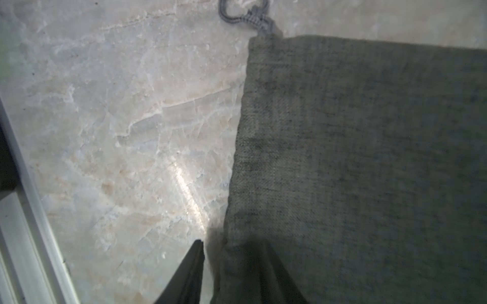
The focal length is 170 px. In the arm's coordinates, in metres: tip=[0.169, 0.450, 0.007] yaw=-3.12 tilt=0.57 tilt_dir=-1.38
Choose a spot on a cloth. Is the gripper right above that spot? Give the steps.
Cloth: at (359, 185)
Going straight down, the gripper lands at: (233, 249)
Error right in the picture ~ 0.066 m
Error up in the picture ~ 0.034 m
Picture right, in the arm's axes = (cos(yaw), sin(yaw)) = (cos(-3.12), sin(-3.12)) = (-1.000, -0.022)
Picture up, in the arm's axes = (-sin(yaw), cos(yaw)) = (0.022, -1.000)
Move = error right * picture right + error up * picture up = 0.066 * (-1.000, -0.022) + 0.034 * (0.022, -1.000) = (-0.065, -0.035) m
Target = tip + move = (0.169, 0.450) + (-0.065, -0.035) = (0.104, 0.415) m
Length of the move = sqrt((-0.065)**2 + (-0.035)**2) = 0.074 m
Lined up (within 0.02 m)? 0.074 >= 0.02, so no
